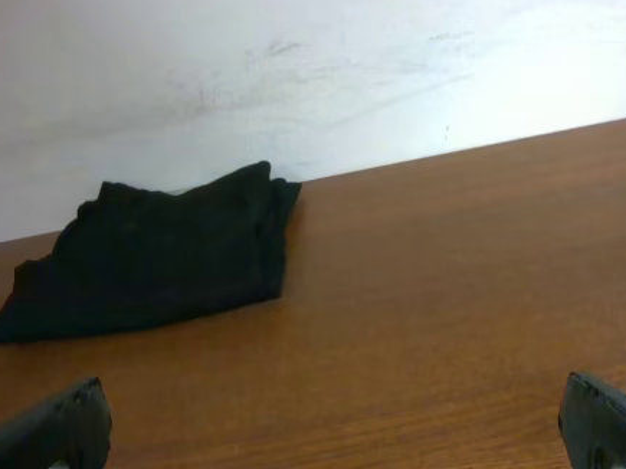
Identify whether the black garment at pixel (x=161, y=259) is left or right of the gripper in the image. left
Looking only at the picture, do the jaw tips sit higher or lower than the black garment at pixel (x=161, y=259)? lower
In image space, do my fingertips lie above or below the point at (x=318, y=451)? above
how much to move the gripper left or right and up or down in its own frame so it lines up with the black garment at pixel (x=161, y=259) left 18.2 cm, down 16.3 cm
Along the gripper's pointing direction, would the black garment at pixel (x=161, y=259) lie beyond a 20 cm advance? yep
